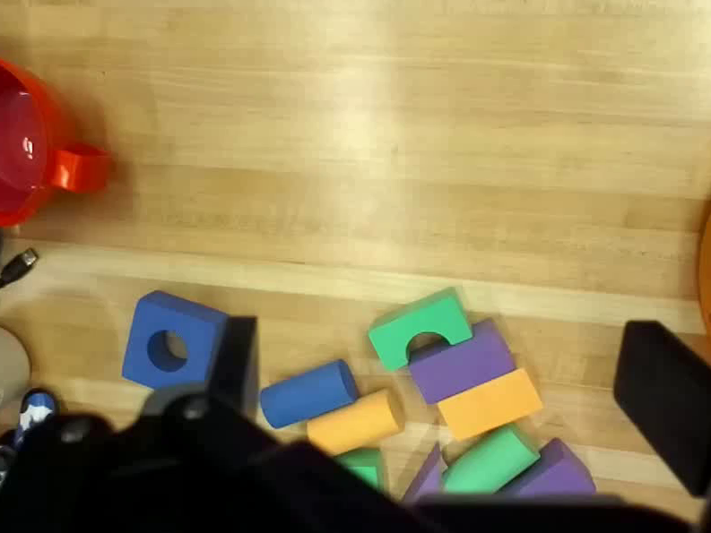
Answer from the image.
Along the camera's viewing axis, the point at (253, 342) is 0.141m out.
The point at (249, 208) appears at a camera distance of 0.569m.
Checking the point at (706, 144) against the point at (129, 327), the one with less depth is the point at (706, 144).
